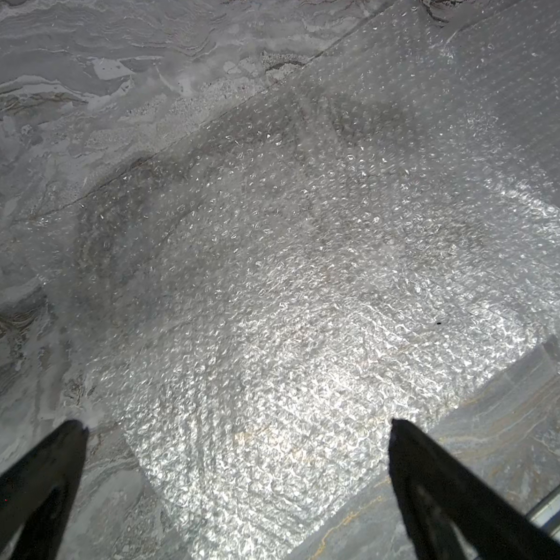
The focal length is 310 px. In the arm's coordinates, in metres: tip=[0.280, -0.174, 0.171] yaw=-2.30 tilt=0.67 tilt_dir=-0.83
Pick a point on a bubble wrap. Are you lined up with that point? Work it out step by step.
Bubble wrap: at (329, 262)
Going straight down, the gripper lands at: (226, 375)
Gap right in the picture: about 0.088 m
Gap up in the picture: about 0.087 m
Picture right, in the arm's axes = (cos(yaw), sin(yaw)) = (cos(-2.30), sin(-2.30)) = (-0.666, -0.746)
Picture up, in the arm's axes = (-sin(yaw), cos(yaw)) = (0.746, -0.666)
Move = gap right * picture right + gap up * picture up = 0.088 * (-0.666, -0.746) + 0.087 * (0.746, -0.666) = (0.006, -0.124) m
Goal = tip + move = (0.280, -0.174) + (0.006, -0.124) = (0.286, -0.298) m
Length of the move = sqrt(0.006^2 + (-0.124)^2) = 0.124 m
Lined up (within 0.02 m)? 0.124 >= 0.02, so no
